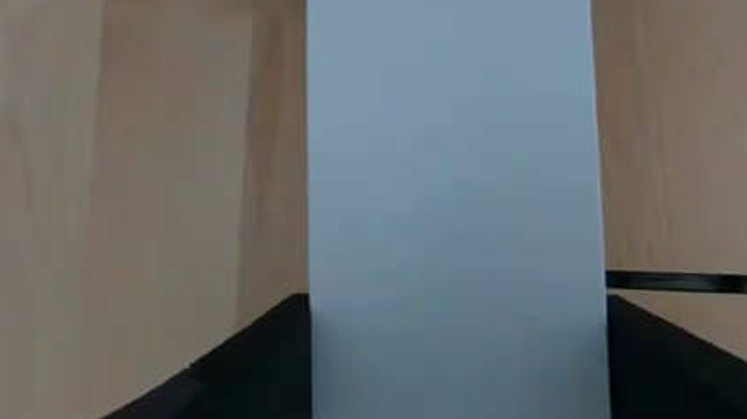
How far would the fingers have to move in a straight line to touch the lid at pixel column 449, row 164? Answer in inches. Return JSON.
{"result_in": 1.2}
